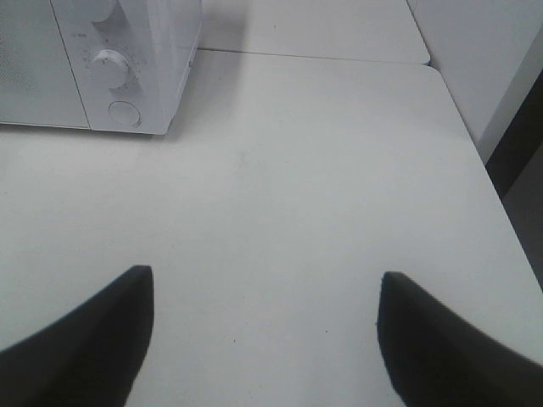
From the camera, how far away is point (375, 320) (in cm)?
37.7

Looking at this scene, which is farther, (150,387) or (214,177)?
(214,177)

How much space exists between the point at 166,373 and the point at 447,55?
0.600 meters

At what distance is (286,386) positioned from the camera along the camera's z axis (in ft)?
1.099

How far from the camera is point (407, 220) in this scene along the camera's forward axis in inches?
18.14

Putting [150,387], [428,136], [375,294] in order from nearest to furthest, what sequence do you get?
[150,387], [375,294], [428,136]

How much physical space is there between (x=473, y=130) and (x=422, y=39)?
0.852 feet

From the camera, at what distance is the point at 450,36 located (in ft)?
2.152

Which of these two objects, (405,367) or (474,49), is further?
(474,49)

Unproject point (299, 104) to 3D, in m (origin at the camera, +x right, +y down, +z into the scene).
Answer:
(0.039, -0.119, 0.601)

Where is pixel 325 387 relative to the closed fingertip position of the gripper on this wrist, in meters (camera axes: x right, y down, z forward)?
(0.042, 0.125, 0.216)

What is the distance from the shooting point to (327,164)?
1.699 ft

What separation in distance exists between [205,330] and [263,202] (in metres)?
0.156

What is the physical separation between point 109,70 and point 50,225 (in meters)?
0.170

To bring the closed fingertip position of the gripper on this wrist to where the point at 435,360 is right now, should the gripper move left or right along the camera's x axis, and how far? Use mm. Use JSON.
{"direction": "right", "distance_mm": 34}

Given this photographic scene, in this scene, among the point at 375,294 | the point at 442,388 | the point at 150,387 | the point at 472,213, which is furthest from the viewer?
the point at 472,213

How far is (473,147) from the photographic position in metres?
0.553

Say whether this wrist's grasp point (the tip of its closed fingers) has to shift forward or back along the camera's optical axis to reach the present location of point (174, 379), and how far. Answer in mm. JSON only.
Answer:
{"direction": "forward", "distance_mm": 215}

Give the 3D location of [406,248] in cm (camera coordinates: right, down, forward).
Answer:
(13.8, 6.2, 43.5)

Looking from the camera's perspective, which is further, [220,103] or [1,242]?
[220,103]

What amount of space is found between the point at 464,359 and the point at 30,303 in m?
0.392

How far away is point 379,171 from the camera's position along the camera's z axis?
1.683ft

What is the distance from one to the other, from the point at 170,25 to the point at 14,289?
32.2 cm

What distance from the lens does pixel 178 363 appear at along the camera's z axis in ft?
1.129

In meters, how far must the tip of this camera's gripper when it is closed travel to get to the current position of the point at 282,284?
0.284

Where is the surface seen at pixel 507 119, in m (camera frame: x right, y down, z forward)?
(0.297, -0.086, 0.540)

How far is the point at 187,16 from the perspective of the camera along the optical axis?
1.954 feet
